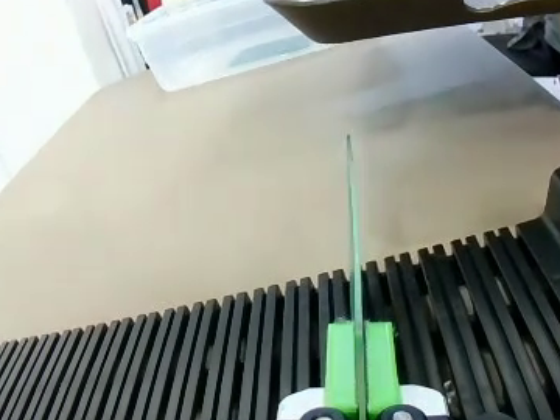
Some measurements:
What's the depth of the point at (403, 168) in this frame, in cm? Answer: 36
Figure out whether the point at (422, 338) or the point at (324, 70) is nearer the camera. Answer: point at (422, 338)
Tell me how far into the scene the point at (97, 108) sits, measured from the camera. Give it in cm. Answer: 84
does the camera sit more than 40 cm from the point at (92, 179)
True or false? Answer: True.
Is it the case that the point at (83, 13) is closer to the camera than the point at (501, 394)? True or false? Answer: False.
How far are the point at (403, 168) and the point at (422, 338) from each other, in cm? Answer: 17
